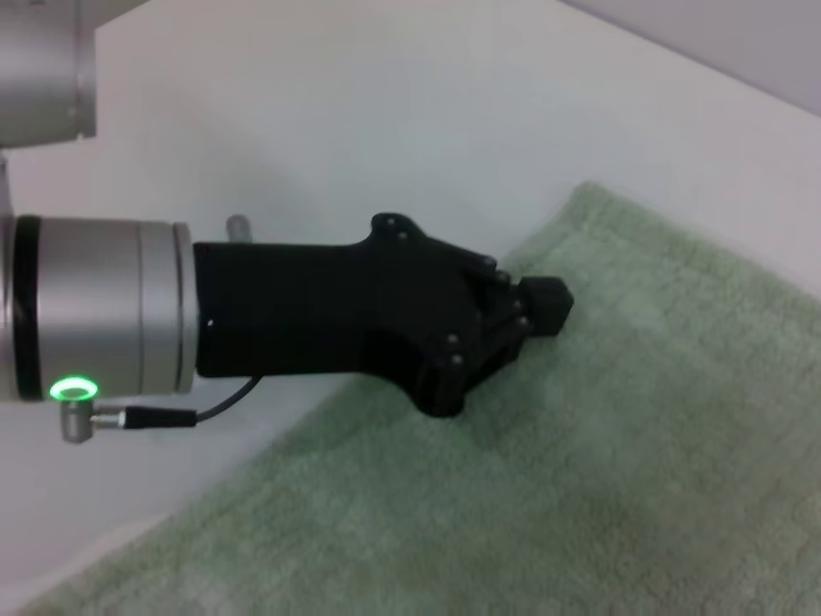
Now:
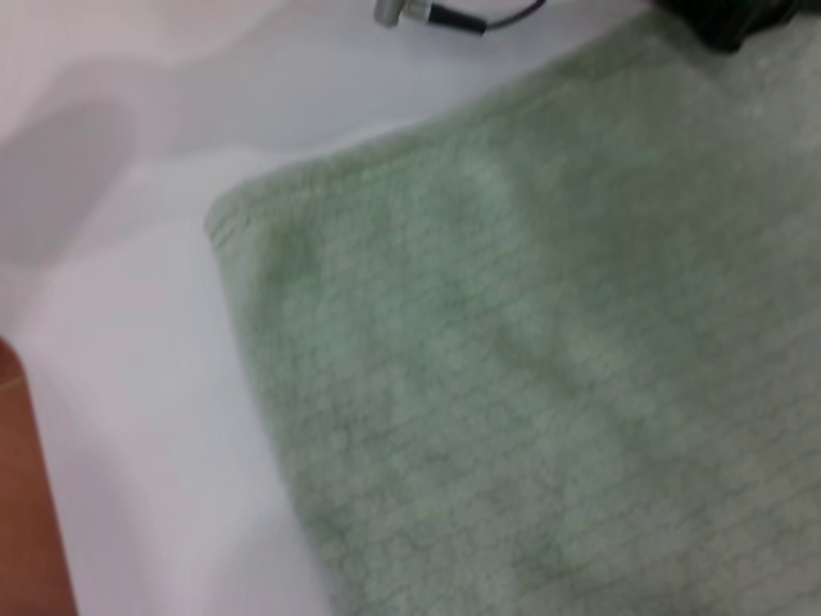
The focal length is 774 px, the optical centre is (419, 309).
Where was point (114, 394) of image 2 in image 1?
out of view
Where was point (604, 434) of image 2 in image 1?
out of view
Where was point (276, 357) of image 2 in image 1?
out of view
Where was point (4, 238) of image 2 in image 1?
out of view
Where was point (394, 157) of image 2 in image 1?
[100, 593]
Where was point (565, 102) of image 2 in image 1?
[294, 485]
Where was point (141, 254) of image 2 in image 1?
out of view
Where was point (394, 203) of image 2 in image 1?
out of view
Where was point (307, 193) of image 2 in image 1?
out of view
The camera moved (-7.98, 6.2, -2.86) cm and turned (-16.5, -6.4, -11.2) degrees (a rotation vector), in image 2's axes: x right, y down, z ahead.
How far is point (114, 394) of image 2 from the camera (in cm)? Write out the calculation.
Same point in image 1: out of view, so can't triangulate
Depth by eye: about 31.7 cm
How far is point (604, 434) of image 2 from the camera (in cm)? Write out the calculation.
Same point in image 1: out of view, so can't triangulate
Depth by eye: about 27.1 cm
